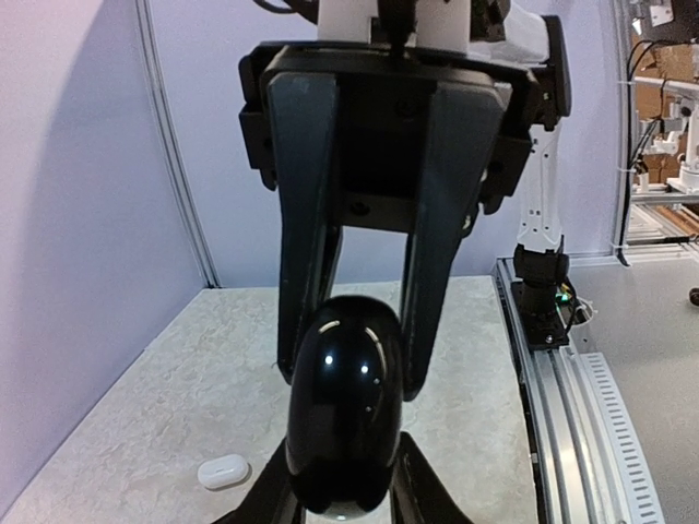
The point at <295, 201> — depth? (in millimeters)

Roughly 86 mm from the viewpoint.

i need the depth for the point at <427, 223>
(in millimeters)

83 mm from the camera.

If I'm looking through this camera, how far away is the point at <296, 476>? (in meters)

Depth: 0.068 m.

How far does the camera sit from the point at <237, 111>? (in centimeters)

The depth is 76.9 cm.

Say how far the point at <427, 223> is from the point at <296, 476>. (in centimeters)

They're about 6.3 cm apart.

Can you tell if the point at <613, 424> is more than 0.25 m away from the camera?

yes

